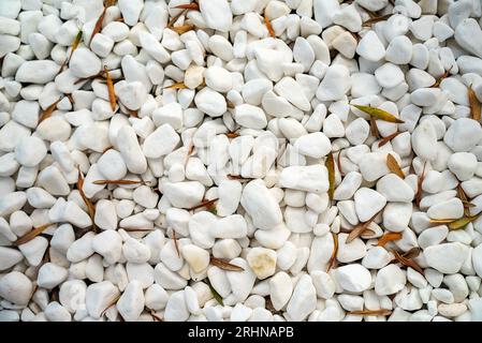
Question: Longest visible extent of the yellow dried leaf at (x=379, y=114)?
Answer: about 0.059m

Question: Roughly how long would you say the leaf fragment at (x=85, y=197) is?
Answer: about 0.072m

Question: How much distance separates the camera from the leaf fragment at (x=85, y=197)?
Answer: about 0.988m

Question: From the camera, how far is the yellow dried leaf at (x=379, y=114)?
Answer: about 0.984m

